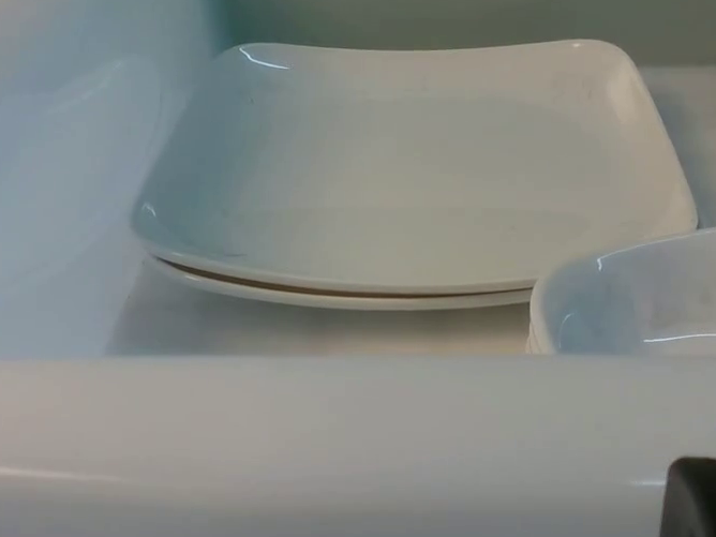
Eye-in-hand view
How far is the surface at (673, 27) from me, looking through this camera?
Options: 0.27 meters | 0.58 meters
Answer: 0.58 meters
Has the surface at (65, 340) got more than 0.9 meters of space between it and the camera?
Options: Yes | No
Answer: No
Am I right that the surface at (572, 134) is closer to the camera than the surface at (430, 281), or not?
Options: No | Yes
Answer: No
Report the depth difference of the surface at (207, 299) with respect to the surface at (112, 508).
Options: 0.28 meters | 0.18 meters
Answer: 0.28 meters
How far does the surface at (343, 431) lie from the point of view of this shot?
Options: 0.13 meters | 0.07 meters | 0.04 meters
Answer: 0.13 meters
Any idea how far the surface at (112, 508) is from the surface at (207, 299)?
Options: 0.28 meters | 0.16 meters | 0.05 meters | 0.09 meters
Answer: 0.28 meters
